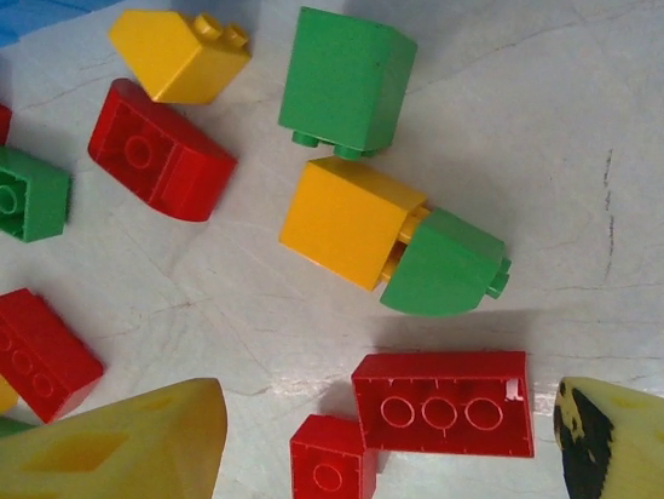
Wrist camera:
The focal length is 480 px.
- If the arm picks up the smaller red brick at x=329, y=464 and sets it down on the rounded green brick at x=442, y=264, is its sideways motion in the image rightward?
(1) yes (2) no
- (1)
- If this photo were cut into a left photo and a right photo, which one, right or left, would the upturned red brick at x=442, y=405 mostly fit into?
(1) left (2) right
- (2)
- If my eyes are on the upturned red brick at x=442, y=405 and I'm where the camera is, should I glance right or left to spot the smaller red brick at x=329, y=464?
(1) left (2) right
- (1)
